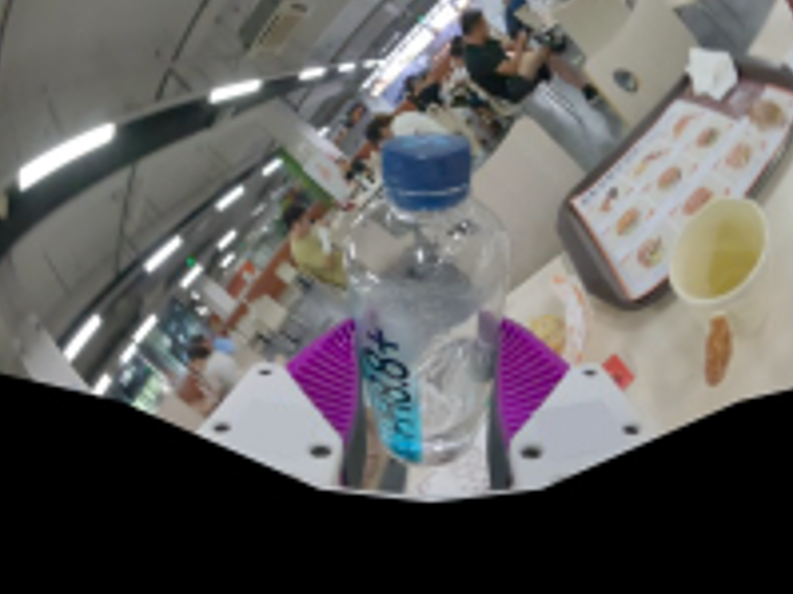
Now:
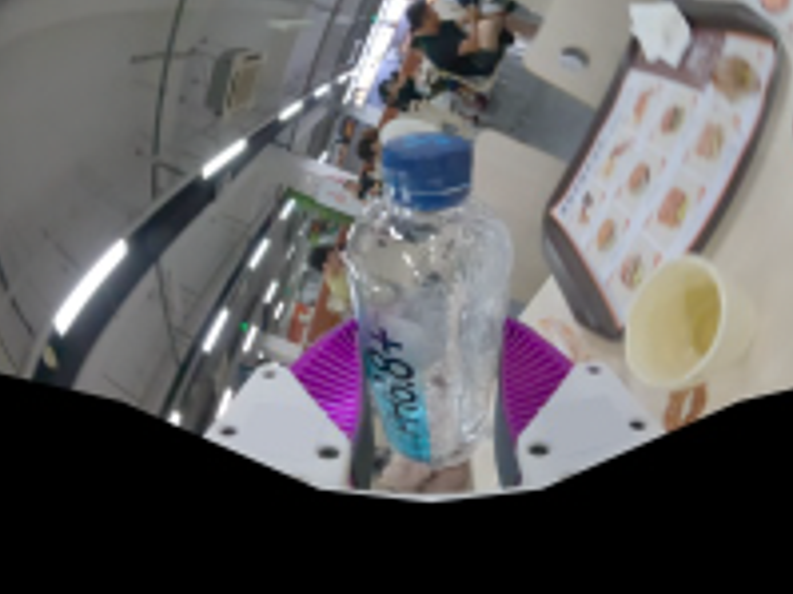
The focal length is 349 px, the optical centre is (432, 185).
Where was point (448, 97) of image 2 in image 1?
[466, 113]
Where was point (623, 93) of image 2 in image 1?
[666, 115]
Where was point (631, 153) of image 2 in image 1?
[665, 159]
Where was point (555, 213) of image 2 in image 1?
[576, 203]
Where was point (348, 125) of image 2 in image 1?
[357, 110]
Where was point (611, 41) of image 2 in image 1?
[661, 78]
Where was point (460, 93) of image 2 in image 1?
[479, 113]
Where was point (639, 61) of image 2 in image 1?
[686, 94]
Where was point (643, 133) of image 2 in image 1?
[679, 145]
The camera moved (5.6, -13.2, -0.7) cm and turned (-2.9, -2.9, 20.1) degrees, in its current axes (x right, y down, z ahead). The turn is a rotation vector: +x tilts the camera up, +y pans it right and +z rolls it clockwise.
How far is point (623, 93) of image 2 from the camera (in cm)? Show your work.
Match in image 1: (666, 115)
Lens distortion: too large to triangulate
Depth ≈ 45.5 cm
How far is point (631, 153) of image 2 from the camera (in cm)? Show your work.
Match in image 1: (665, 159)
Lens distortion: too large to triangulate
Depth ≈ 40.5 cm
